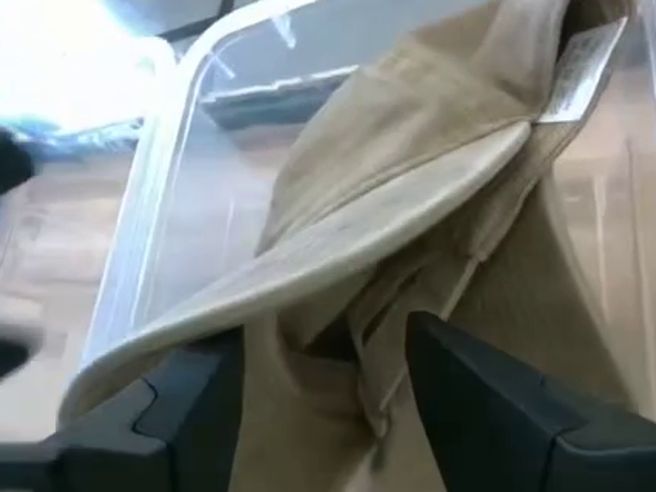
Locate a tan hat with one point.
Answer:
(414, 179)

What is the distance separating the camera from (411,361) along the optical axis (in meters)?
0.11

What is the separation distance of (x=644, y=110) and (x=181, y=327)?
283 mm

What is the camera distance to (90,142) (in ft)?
1.68

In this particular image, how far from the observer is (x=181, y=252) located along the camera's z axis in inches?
8.05

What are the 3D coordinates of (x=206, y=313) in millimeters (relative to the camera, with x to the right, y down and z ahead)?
(-21, 12, 87)

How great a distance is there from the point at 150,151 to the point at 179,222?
0.120 feet

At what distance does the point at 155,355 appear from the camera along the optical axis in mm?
91

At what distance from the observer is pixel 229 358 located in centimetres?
8.1

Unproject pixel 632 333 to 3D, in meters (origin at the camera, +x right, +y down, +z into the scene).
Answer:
(0.141, 0.041, 0.242)

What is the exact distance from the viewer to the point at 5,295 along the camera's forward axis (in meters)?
0.49

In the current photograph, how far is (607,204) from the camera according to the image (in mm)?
269

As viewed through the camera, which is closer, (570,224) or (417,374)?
(417,374)

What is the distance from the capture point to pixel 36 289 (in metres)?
0.47

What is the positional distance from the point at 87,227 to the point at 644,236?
1.442 feet

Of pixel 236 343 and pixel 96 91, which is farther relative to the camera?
pixel 96 91

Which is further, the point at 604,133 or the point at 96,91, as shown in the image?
the point at 96,91

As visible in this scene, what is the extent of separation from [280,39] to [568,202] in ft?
0.57
